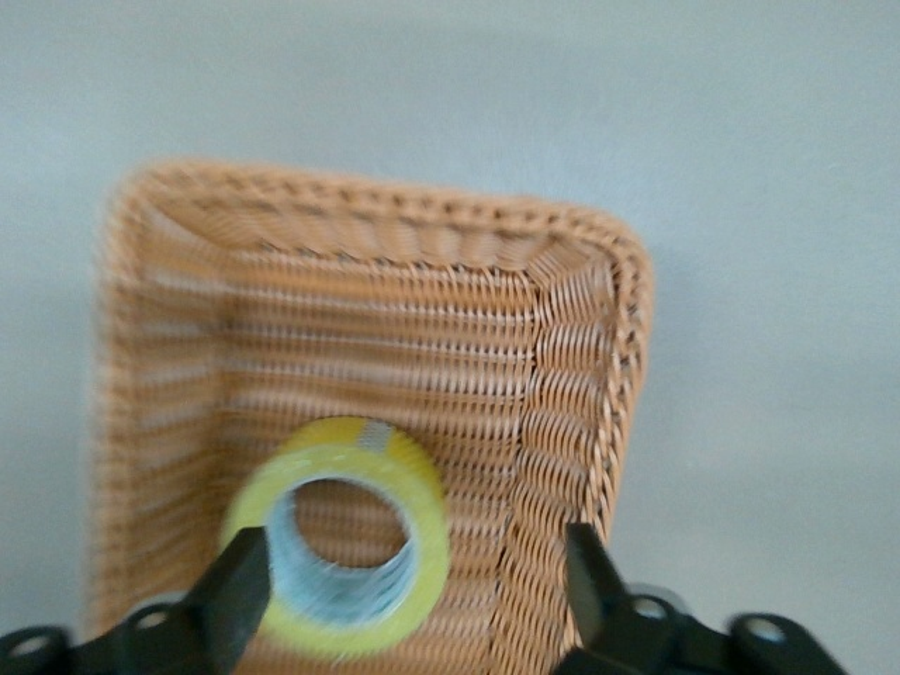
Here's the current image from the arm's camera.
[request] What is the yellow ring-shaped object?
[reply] It is a roll of tape.
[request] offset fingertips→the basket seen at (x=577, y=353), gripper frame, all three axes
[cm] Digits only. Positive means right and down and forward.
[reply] +7.1, -4.1, +10.4
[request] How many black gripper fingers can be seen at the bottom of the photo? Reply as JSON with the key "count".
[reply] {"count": 2}
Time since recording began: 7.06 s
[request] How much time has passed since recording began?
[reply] 7.06 s
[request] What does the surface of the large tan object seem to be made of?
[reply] Woven wicker or rattan
